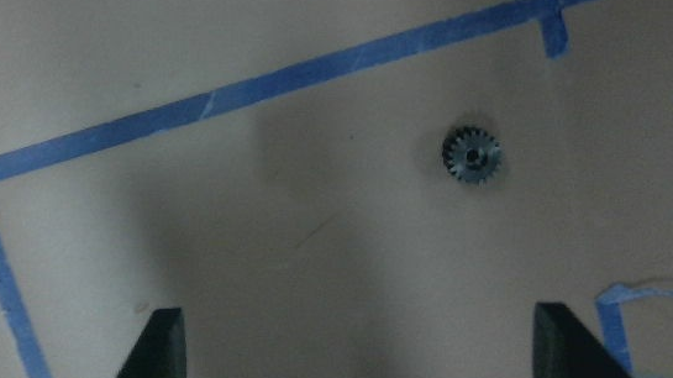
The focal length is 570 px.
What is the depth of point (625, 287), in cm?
24.5
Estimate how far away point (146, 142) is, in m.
0.231
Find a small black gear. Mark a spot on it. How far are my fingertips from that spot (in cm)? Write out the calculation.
Where the fingertips would meet: at (355, 317), depth ~ 16.0 cm
Small black gear: at (471, 150), depth ~ 23.1 cm
Ahead = object depth - fingertip depth = 23.1 - 16.0 = 7.1 cm
Right of the fingertips ~ 5.2 cm
Down from the fingertips ~ -4.2 cm
Distance = sqrt(ahead**2 + right**2 + down**2) = sqrt(7.1**2 + 5.2**2 + (-4.2)**2) = 9.8 cm
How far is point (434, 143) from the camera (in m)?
0.234
